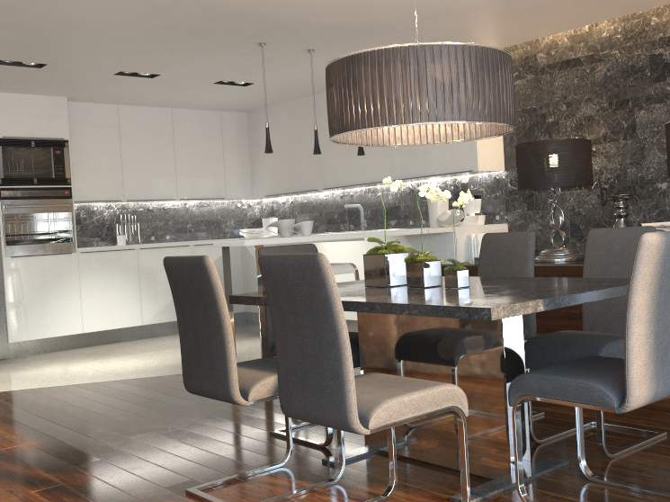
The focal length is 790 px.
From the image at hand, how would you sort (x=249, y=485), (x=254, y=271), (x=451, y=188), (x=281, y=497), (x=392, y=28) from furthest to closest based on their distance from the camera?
(x=254, y=271) > (x=451, y=188) > (x=392, y=28) > (x=249, y=485) > (x=281, y=497)

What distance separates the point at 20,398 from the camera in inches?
224

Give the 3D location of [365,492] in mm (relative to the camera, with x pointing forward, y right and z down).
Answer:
(3102, 120, 943)

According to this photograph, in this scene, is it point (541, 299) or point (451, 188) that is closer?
point (541, 299)

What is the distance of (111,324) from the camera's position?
834 cm

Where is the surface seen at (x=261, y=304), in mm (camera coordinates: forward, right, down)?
(3480, -316, 232)

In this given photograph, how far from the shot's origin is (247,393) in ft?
9.86

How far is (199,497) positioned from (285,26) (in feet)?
11.8

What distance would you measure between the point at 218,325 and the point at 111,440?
166 centimetres

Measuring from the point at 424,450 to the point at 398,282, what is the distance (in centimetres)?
74

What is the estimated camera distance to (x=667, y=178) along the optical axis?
224 inches

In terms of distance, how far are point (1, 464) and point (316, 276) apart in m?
2.39

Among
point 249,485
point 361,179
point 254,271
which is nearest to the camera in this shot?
point 249,485

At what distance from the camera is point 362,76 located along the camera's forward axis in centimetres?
306

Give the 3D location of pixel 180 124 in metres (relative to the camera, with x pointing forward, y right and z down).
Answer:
(9.10, -1.73, -1.42)

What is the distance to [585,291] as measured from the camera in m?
2.76

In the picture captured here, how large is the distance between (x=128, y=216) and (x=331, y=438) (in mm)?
5713

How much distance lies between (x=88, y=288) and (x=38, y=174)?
1.21 meters

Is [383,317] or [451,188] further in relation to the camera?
[451,188]

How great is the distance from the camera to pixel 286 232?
6.03m

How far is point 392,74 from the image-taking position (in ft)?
9.85

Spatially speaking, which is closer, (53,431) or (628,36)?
(53,431)

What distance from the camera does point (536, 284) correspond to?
3.16 metres
